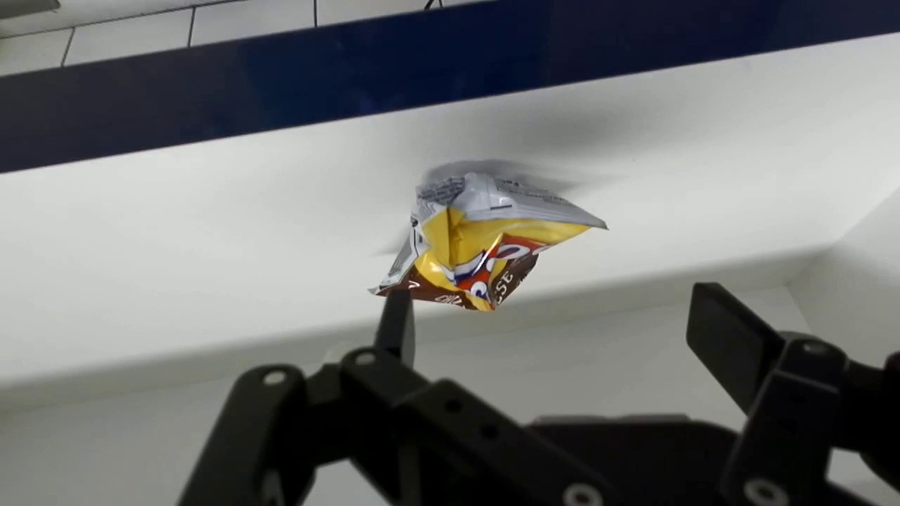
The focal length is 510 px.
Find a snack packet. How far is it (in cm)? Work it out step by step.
Pixel: (489, 220)
Endpoints: (480, 310), (501, 176)
Size in the image = √((501 - 480)² + (310 - 176)²) = 136 px
Actual size ≈ 7.9 cm
Depth = focal length · actual size / size in the image = 510 · 7.9 / 136 = 29.6 cm
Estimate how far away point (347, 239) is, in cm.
33.7
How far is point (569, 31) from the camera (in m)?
0.269
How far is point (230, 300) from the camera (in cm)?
38.2
